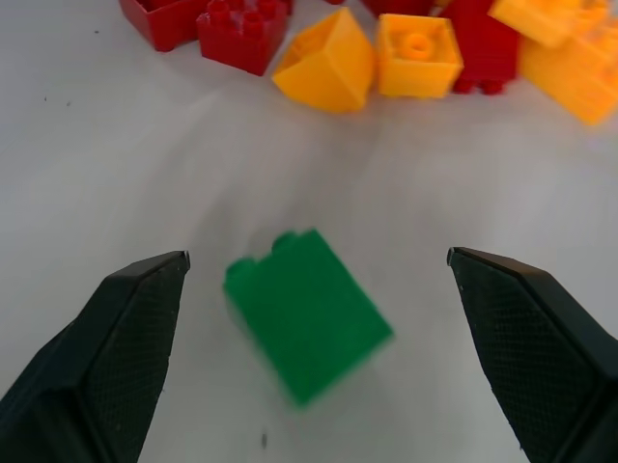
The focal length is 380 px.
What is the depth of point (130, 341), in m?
0.067
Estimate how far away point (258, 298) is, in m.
0.105
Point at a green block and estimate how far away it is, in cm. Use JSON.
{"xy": [306, 313], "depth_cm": 10.3}
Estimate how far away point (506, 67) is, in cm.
17.0
